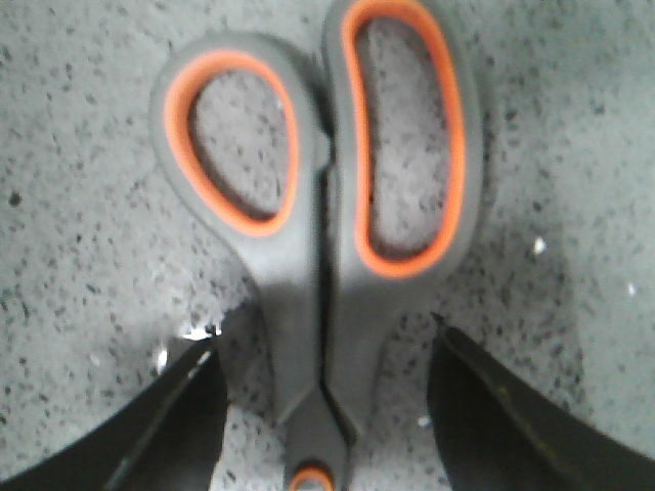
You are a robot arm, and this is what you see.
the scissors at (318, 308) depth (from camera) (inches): 4.6
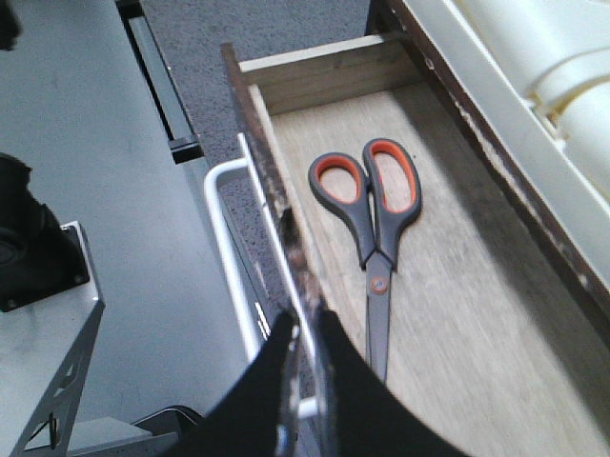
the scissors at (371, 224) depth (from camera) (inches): 12.1
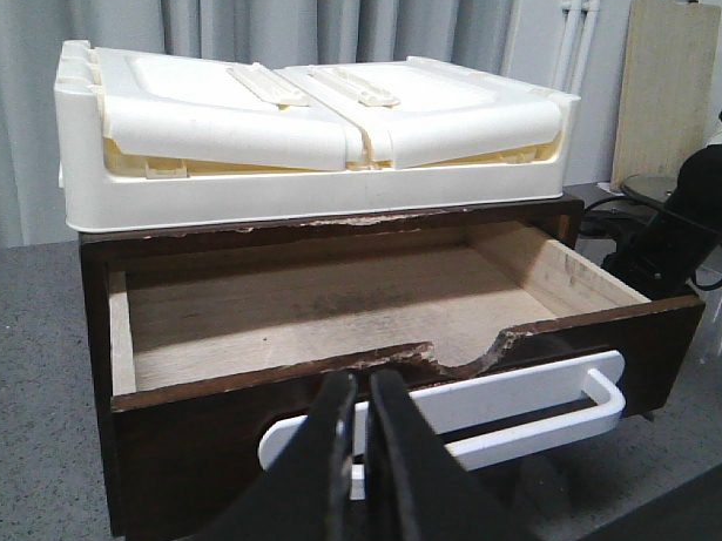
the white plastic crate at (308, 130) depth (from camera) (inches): 12.8
